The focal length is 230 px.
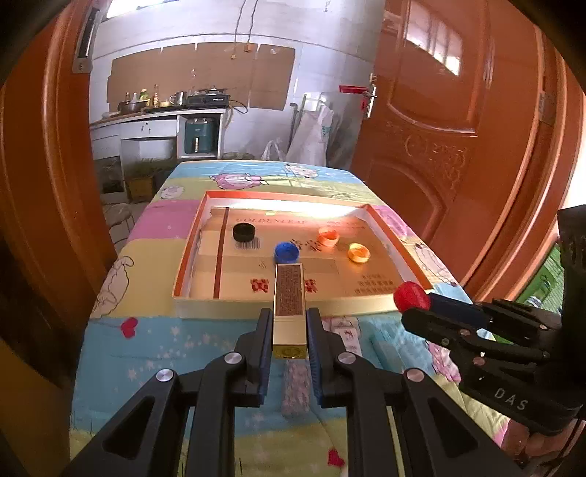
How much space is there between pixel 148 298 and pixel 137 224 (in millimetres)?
167

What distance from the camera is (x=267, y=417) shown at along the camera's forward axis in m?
0.144

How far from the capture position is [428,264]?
347 millimetres

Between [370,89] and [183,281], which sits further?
[370,89]

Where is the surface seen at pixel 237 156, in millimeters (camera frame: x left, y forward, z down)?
(473, 1821, -888)

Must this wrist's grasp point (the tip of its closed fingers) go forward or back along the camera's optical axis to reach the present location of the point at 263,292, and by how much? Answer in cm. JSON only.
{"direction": "forward", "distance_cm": 11.3}

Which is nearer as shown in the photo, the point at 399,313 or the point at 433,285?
the point at 399,313

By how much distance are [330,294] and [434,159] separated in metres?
0.661

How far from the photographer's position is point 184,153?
147.8 cm

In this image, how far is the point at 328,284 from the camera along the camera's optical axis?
0.268 meters

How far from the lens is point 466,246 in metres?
0.511

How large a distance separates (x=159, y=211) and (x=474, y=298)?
32.58 inches

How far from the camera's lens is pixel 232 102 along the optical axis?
5.224ft

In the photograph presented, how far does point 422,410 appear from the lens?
0.049 meters

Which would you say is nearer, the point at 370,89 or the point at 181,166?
the point at 181,166

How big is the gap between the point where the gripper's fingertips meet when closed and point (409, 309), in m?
0.080

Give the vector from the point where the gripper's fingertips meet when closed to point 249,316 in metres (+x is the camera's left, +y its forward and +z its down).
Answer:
(0.040, 0.079, 0.023)

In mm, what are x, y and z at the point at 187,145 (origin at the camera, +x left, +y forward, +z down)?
(800, 1457, -856)

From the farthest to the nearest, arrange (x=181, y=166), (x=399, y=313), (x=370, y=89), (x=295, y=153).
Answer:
(x=295, y=153) → (x=370, y=89) → (x=181, y=166) → (x=399, y=313)

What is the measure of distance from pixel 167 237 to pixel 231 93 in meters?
1.943

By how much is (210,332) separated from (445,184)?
0.740 m

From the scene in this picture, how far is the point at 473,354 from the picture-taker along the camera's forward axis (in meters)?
0.079

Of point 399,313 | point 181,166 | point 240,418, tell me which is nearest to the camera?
point 240,418

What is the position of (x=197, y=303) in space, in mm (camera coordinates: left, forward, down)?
(83, 186, 42)

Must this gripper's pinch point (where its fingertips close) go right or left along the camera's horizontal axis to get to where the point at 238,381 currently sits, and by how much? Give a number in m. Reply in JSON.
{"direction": "left", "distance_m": 0.019}

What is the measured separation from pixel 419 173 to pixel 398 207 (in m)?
0.174

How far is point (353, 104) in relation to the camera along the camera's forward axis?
1500mm
